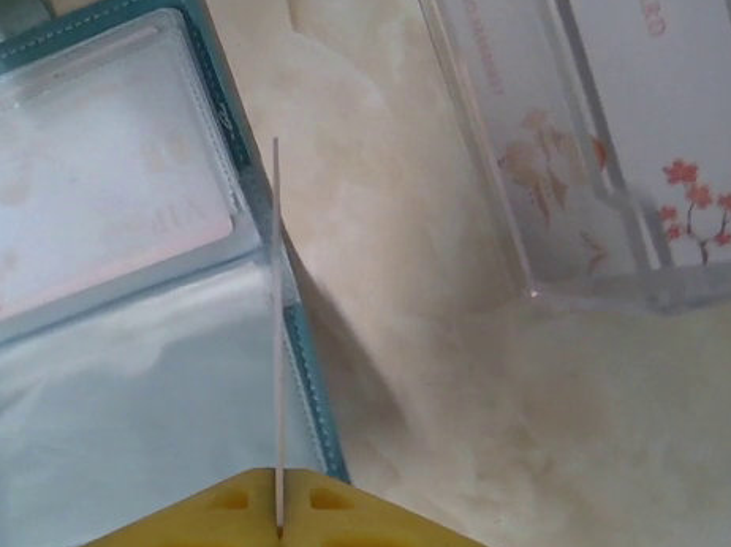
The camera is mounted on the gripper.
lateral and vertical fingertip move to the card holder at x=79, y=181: 6 centimetres to the left, 2 centimetres up
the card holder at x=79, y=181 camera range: 17 centimetres
